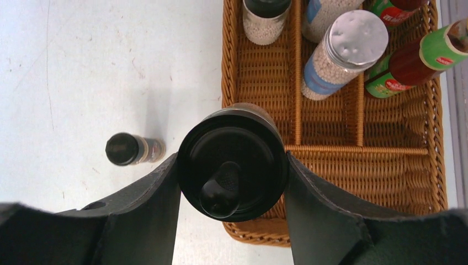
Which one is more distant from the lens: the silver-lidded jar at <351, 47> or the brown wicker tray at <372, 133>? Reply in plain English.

As for the silver-lidded jar at <351, 47> and the brown wicker tray at <372, 133>, the farther away is the brown wicker tray.

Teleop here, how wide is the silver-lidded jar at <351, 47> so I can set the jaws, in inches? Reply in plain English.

From the image, the width of the silver-lidded jar at <351, 47> is estimated at 2.0 inches.

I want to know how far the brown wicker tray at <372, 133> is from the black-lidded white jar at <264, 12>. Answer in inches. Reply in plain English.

As the crow flies, the brown wicker tray at <372, 133> to the black-lidded white jar at <264, 12> is 9.7 inches.

